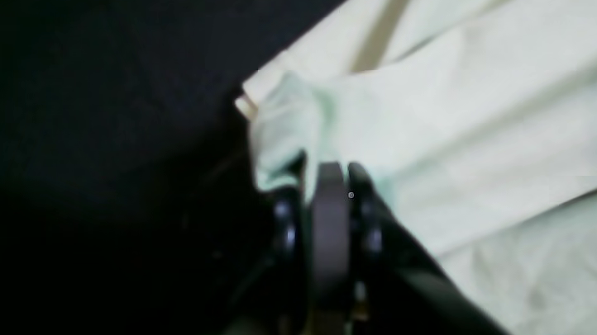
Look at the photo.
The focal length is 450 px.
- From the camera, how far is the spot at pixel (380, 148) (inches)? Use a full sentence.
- In camera coordinates, the spot at pixel (380, 148) has a depth of 5.6 inches.
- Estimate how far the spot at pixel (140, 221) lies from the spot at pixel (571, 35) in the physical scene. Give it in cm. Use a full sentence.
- Measured point to point, the spot at pixel (571, 35) and the spot at pixel (140, 221) are 18.6 centimeters apart.
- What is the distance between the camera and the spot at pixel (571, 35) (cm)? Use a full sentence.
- The spot at pixel (571, 35) appears at a camera distance of 13.4 centimeters.
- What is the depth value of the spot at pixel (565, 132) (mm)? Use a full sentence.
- Seen from the camera, the spot at pixel (565, 132) lies at a depth of 137 millimeters.
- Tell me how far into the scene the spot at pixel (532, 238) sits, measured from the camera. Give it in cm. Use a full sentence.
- Seen from the camera, the spot at pixel (532, 238) lies at a depth of 14.5 centimeters.
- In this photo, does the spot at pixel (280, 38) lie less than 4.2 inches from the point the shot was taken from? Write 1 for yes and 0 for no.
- 0
